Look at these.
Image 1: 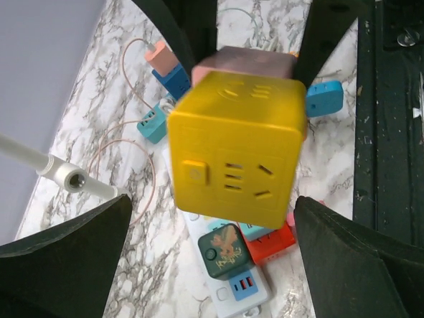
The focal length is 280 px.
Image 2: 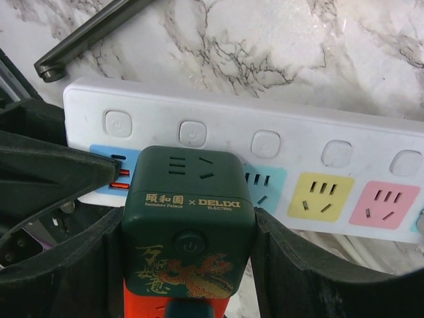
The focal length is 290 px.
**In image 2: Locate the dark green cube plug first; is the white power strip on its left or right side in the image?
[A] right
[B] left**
A

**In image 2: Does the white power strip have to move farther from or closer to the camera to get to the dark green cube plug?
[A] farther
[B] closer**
B

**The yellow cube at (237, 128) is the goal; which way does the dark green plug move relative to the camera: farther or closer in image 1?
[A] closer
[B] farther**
A

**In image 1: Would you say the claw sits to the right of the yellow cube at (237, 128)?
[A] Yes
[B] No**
B

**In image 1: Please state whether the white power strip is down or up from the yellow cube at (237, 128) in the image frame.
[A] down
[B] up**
A

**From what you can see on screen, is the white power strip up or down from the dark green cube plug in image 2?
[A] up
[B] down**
A

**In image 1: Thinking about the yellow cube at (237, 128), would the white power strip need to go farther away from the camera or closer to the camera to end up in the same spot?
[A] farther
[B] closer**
B

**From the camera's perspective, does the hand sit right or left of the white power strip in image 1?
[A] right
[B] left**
B

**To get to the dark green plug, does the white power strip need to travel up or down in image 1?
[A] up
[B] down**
A

